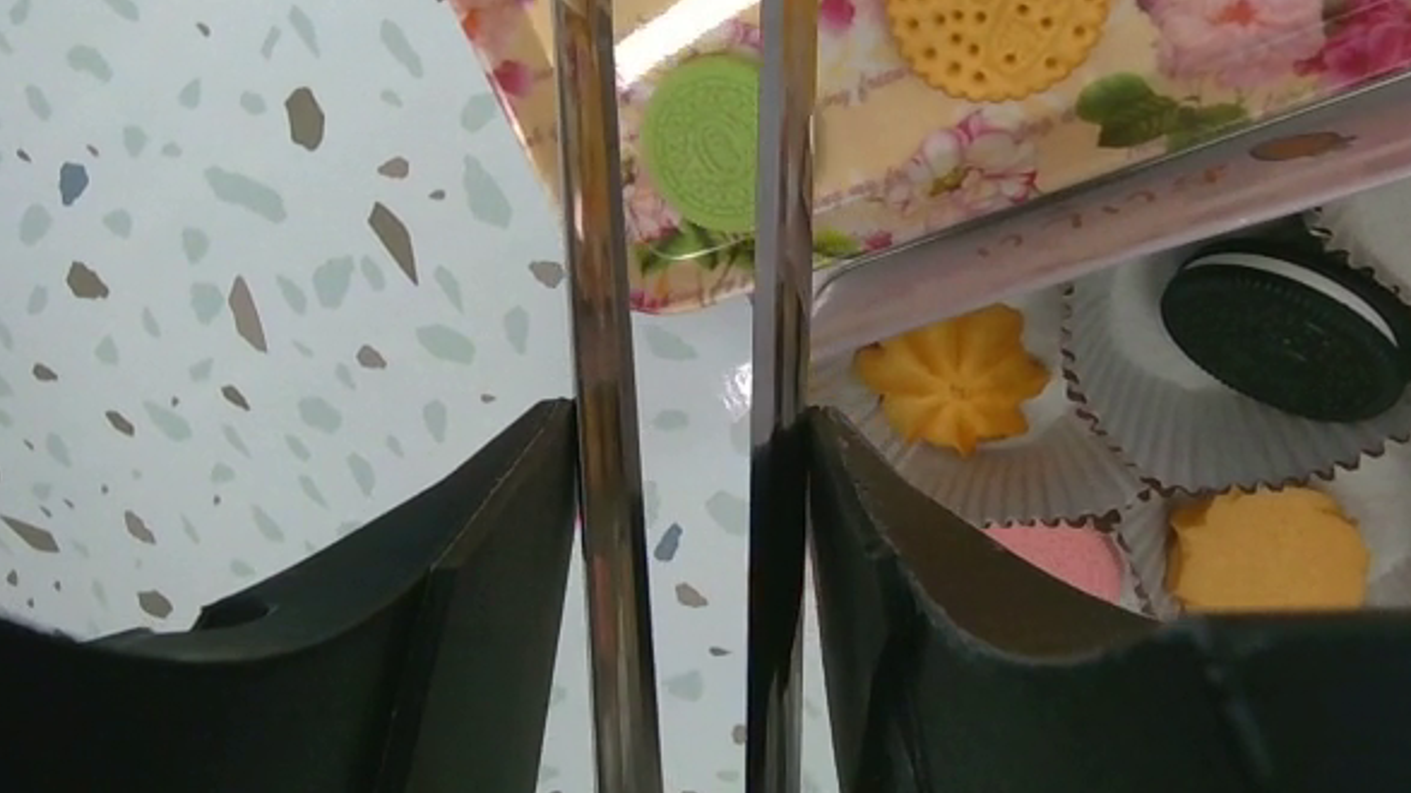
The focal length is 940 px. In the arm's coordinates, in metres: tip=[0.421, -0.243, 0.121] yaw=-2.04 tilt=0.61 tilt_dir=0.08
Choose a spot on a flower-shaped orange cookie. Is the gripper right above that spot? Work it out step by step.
Flower-shaped orange cookie: pixel (953, 380)
Going straight down, the gripper lands at: (689, 422)
Error right in the image ≈ 0.032 m
Error up in the image ≈ -0.028 m (as if seen from straight overhead; perspective puts the point's pixel above the landing spot)
Image right, in the arm's axes = (cos(yaw), sin(yaw)) = (cos(-2.04), sin(-2.04)) = (-0.452, -0.892)
Image up, in the arm's axes = (-sin(yaw), cos(yaw)) = (0.892, -0.452)
Move = error right * image right + error up * image up = 0.032 * (-0.452, -0.892) + (-0.028) * (0.892, -0.452) = (-0.039, -0.016) m
Target = tip + move = (0.421, -0.243) + (-0.039, -0.016) = (0.382, -0.259) m
Distance to move = sqrt((-0.039)^2 + (-0.016)^2) = 0.042 m
Lined up (within 0.02 m)? 0.042 >= 0.02, so no
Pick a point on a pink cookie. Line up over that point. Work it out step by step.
Pink cookie: pixel (1080, 558)
Going straight down, the gripper lands at: (689, 422)
Error right in the image ≈ 0.067 m
Error up in the image ≈ -0.074 m
Image right, in the arm's axes = (cos(yaw), sin(yaw)) = (cos(-2.04), sin(-2.04)) = (-0.452, -0.892)
Image up, in the arm's axes = (-sin(yaw), cos(yaw)) = (0.892, -0.452)
Move = error right * image right + error up * image up = 0.067 * (-0.452, -0.892) + (-0.074) * (0.892, -0.452) = (-0.096, -0.026) m
Target = tip + move = (0.421, -0.243) + (-0.096, -0.026) = (0.325, -0.269) m
Distance to move = sqrt((-0.096)^2 + (-0.026)^2) = 0.099 m
Lined up before the move (within 0.02 m)? 0.099 >= 0.02, so no
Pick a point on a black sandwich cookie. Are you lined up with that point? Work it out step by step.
Black sandwich cookie: pixel (1279, 320)
Going straight down, the gripper lands at: (689, 422)
Error right in the image ≈ 0.095 m
Error up in the image ≈ 0.003 m
Image right, in the arm's axes = (cos(yaw), sin(yaw)) = (cos(-2.04), sin(-2.04)) = (-0.452, -0.892)
Image up, in the arm's axes = (-sin(yaw), cos(yaw)) = (0.892, -0.452)
Move = error right * image right + error up * image up = 0.095 * (-0.452, -0.892) + 0.003 * (0.892, -0.452) = (-0.040, -0.086) m
Target = tip + move = (0.421, -0.243) + (-0.040, -0.086) = (0.381, -0.329) m
Distance to move = sqrt((-0.040)^2 + (-0.086)^2) = 0.095 m
Lined up (within 0.02 m)? 0.095 >= 0.02, so no
